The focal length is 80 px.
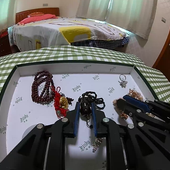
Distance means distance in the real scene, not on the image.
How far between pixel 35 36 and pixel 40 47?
0.337 ft

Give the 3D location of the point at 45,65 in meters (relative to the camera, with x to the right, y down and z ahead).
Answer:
(-0.088, -0.043, 0.161)

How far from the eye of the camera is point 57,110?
11.7 centimetres

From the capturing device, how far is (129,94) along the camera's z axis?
0.554ft

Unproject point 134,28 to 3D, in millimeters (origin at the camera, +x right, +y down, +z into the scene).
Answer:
(896, -1012, 978)

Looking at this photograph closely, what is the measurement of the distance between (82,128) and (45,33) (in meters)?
0.465

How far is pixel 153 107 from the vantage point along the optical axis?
0.316 feet

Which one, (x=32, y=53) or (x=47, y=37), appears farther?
(x=47, y=37)

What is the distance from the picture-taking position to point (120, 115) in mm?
136

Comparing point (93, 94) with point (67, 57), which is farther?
point (67, 57)

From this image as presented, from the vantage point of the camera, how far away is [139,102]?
4.41 inches

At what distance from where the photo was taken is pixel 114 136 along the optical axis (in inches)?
2.14

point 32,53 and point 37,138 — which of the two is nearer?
point 37,138

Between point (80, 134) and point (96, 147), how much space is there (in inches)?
1.26

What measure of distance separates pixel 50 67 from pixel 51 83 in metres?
0.038

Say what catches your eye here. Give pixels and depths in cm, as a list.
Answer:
- bed (66, 30): 31.0 cm
- dark pendant (85, 108): 11.7 cm
- shallow white tray (72, 68): 18.3 cm

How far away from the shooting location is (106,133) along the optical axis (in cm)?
6.4

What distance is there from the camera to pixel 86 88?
169 mm
